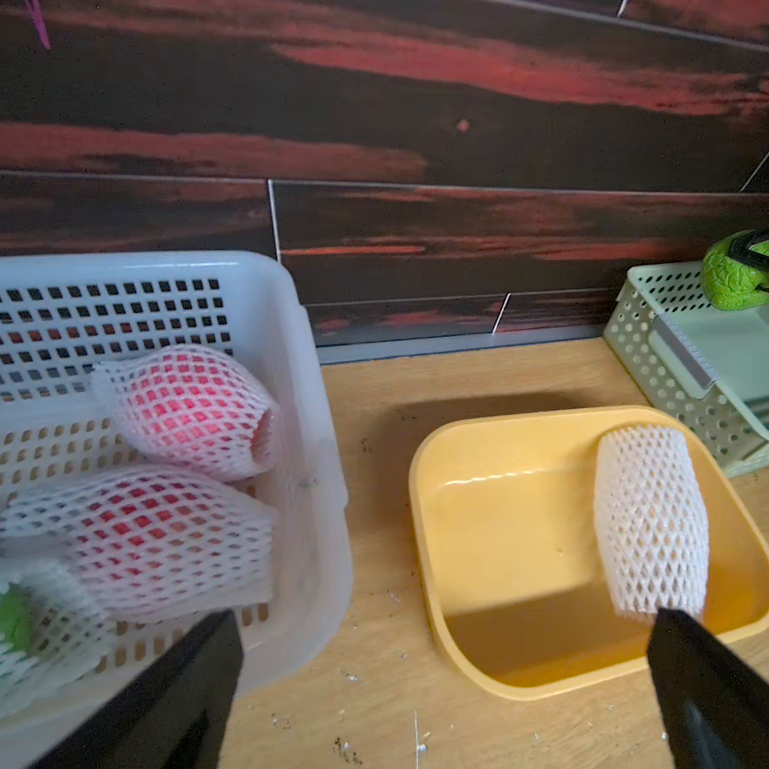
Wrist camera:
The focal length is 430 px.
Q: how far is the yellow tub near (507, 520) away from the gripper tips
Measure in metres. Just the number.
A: 0.253
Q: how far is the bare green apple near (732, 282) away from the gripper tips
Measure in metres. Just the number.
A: 0.415
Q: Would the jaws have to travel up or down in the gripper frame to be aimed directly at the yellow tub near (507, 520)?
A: down
